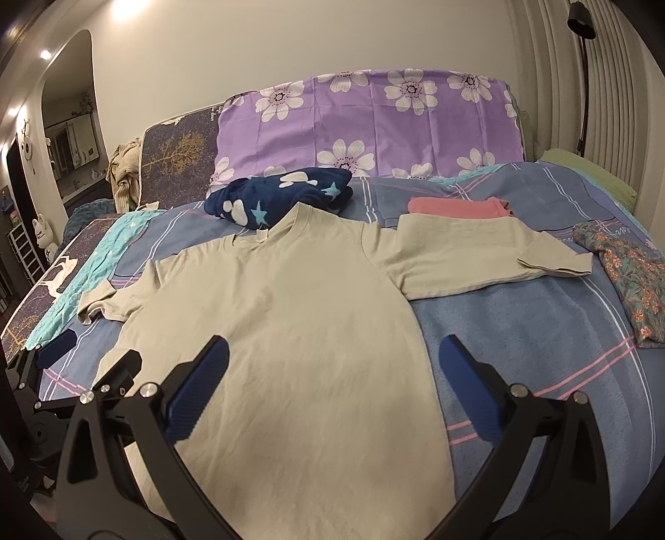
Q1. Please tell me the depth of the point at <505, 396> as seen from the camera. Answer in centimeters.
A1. 6.3 centimeters.

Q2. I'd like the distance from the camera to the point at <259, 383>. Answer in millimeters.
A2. 229 millimeters.

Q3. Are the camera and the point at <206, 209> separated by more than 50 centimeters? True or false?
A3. True.

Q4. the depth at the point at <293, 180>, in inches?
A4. 22.2 inches.

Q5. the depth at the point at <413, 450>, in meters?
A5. 0.158 meters.

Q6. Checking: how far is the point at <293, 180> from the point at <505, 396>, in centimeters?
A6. 57.6 centimeters.

